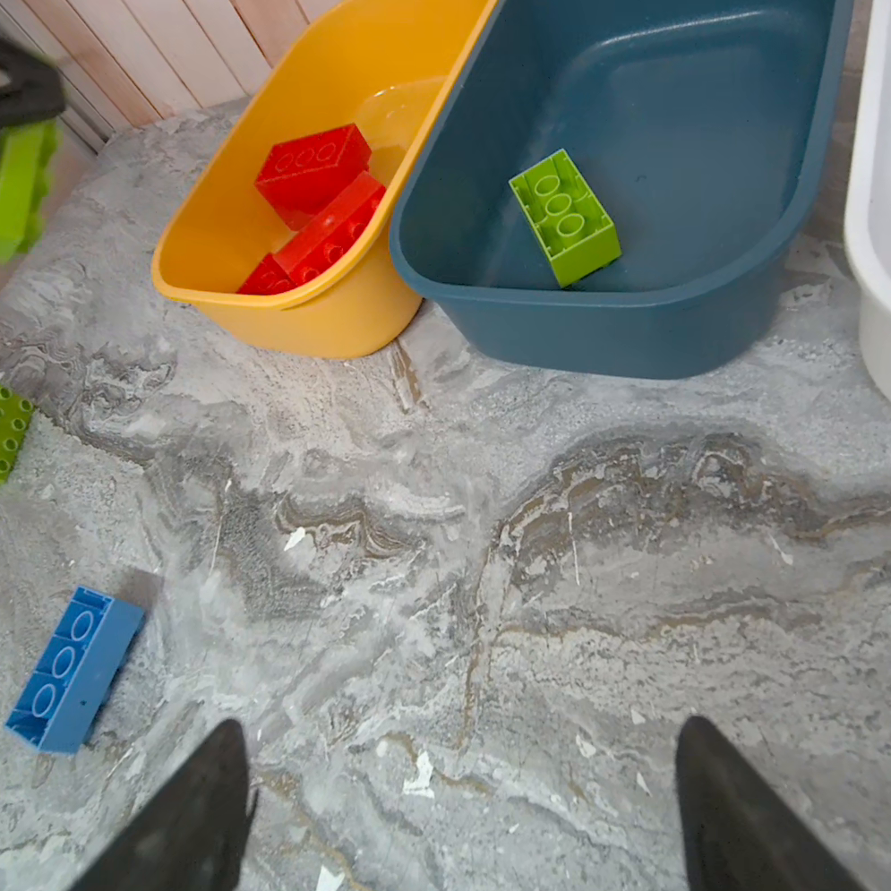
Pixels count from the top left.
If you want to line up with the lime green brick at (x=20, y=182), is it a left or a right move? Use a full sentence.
Relative to the gripper, the lime green brick at (x=20, y=182) is on the left.

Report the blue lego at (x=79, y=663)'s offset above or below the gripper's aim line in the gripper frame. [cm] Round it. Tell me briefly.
It's 14 centimetres down in the gripper's frame.

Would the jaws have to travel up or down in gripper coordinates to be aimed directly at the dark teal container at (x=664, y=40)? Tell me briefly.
You'd move up.

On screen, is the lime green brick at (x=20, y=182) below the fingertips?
No.

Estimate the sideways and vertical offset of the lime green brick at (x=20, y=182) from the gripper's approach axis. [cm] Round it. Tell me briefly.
The gripper should go 16 centimetres left and 6 centimetres up.

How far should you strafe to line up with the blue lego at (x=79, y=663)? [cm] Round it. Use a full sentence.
Seen from the wrist camera, the blue lego at (x=79, y=663) is offset from the fingertips by 18 centimetres left.

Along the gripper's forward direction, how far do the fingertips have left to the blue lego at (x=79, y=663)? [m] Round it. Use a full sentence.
To be level with the blue lego at (x=79, y=663), the gripper must still advance 0.14 metres.

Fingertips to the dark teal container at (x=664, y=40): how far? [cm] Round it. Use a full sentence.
The dark teal container at (x=664, y=40) lies roughly 38 centimetres from the fingertips.

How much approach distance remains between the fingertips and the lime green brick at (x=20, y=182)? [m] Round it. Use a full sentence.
The axial distance from the jaws to the lime green brick at (x=20, y=182) is 0.15 metres.

